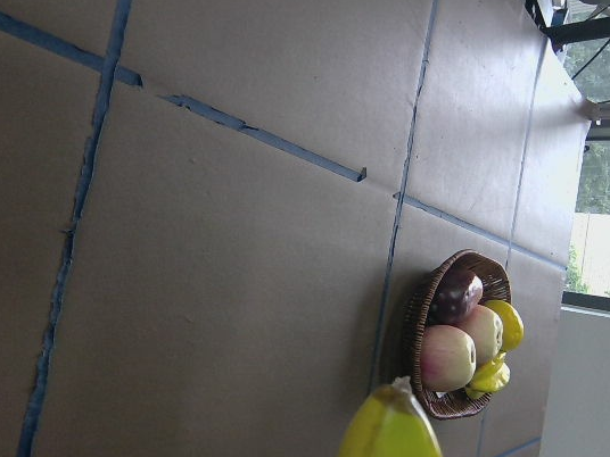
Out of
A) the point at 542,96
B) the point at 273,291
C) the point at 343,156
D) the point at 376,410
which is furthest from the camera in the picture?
the point at 542,96

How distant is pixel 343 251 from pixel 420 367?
190mm

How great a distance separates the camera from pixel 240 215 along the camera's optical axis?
448 mm

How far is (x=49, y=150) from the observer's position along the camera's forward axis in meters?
0.324

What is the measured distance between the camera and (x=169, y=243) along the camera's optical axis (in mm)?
396

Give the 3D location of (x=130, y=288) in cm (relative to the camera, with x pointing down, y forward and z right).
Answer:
(4.2, 37.4, -12.3)

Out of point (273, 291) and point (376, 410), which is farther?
point (273, 291)

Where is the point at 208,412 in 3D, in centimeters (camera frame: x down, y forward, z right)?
(15.3, 43.8, -8.0)

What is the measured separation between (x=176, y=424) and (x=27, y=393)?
12.5 centimetres

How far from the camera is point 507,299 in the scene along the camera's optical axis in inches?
33.08

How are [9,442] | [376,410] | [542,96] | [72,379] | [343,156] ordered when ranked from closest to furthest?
[376,410] < [9,442] < [72,379] < [343,156] < [542,96]

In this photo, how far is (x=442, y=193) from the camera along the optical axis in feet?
2.389

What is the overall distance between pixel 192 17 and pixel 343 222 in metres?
0.255

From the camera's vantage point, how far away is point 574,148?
121.0 cm

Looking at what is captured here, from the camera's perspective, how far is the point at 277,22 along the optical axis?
1.518 feet

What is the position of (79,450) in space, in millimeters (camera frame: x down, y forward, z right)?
(149, 353, -152)

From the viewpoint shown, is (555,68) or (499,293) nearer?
(499,293)

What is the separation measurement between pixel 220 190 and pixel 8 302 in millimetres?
175

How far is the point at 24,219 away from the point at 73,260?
1.58 inches

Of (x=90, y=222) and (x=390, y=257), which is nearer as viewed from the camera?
(x=90, y=222)

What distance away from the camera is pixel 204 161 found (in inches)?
16.34

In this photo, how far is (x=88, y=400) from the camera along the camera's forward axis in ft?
1.168

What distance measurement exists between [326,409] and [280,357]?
0.105m
